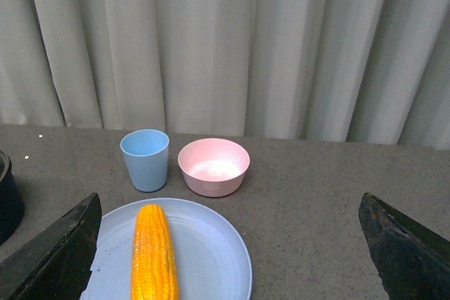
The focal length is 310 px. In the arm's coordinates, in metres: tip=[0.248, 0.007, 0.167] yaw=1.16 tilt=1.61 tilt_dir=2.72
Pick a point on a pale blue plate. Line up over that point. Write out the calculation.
Pale blue plate: at (214, 268)
Going straight down, the gripper lands: below the image
Gap right in the image ~ 0.005 m
Gap up in the image ~ 0.183 m
Image right, in the arm's axes = (cos(yaw), sin(yaw)) = (cos(1.16), sin(1.16)) = (0.399, 0.917)
Image up, in the arm's axes = (-sin(yaw), cos(yaw)) = (-0.917, 0.399)
Move = gap right * image right + gap up * image up = 0.005 * (0.399, 0.917) + 0.183 * (-0.917, 0.399) = (-0.166, 0.078) m
Goal = tip + move = (0.248, 0.007) + (-0.166, 0.078) = (0.082, 0.085) m
Length of the move = sqrt((-0.166)**2 + 0.078**2) = 0.183 m
Lined up before moving (within 0.02 m)? 0.183 >= 0.02, so no
